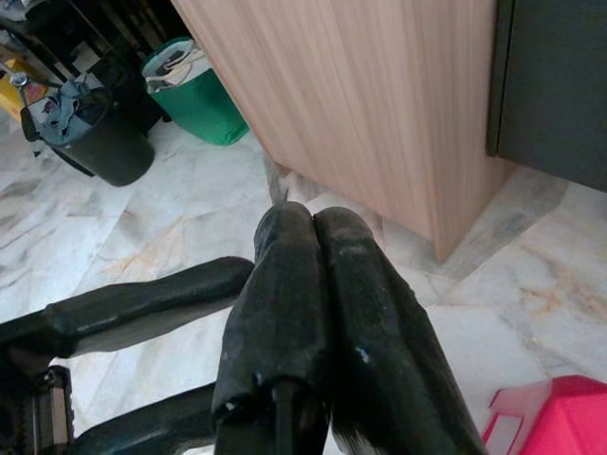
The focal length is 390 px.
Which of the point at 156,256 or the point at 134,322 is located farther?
the point at 156,256

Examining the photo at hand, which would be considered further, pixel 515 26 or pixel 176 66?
pixel 176 66

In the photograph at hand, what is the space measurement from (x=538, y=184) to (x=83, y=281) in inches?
52.07

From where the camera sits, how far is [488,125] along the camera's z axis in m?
0.62

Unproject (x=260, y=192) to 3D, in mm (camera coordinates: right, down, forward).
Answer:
(-115, -83, 1122)

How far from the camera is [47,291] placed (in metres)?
1.24

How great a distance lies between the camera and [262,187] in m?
1.13

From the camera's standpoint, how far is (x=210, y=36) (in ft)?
2.55

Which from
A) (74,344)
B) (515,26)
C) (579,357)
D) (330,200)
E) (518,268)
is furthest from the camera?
(330,200)

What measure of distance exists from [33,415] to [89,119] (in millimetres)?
1305

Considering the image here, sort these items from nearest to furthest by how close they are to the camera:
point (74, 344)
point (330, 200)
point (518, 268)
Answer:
point (74, 344)
point (518, 268)
point (330, 200)

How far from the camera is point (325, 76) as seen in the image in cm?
59.5

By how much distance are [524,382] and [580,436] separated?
440mm

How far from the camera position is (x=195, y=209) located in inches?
46.79

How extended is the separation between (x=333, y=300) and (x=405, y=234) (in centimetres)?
89.8

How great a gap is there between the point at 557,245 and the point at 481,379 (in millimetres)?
333

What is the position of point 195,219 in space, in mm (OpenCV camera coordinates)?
(-319, -4, 1168)

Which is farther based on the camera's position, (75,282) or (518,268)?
(75,282)

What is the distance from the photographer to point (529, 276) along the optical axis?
0.77 metres

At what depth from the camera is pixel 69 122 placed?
1217 mm

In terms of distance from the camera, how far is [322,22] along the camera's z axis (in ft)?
1.63

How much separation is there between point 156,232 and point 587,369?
3.703 feet

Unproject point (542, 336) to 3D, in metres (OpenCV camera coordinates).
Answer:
(0.456, 0.218, 0.692)
